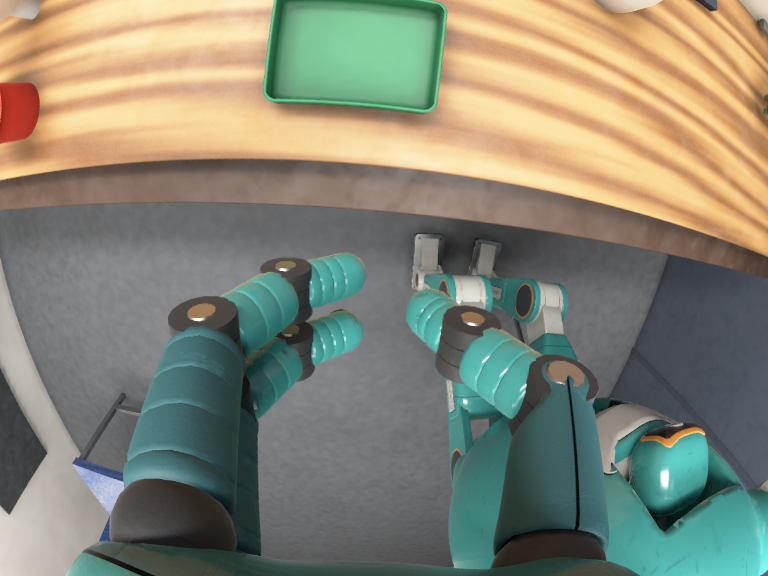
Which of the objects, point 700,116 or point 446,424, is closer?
point 700,116

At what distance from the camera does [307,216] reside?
1.084 metres

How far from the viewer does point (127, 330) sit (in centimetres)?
120.8

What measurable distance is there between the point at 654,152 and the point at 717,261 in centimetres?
31.0

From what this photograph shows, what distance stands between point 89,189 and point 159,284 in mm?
967

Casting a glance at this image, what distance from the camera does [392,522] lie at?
6.244 ft

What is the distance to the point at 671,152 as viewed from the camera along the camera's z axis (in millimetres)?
298

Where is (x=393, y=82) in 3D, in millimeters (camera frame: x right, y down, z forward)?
(8, -174, 263)

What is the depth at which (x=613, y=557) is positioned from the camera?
19.5cm

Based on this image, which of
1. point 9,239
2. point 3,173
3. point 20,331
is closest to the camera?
point 3,173

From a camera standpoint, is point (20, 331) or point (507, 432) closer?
point (507, 432)

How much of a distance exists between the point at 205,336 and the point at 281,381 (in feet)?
0.122

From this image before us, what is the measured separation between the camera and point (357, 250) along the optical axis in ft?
3.755

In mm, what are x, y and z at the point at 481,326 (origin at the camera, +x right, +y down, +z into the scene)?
(29, 11, 101)

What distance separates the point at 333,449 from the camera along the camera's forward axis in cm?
154.5

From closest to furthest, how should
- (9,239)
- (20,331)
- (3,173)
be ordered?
(3,173) < (9,239) < (20,331)

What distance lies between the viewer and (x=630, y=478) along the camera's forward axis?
276 mm

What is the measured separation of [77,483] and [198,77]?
2.692 metres

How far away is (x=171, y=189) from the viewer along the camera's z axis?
1.061 feet

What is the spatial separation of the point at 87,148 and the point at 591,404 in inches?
17.30

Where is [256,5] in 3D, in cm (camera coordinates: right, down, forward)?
(-11.1, -24.6, 22.4)

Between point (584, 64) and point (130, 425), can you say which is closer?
point (584, 64)

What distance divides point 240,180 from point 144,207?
987 millimetres
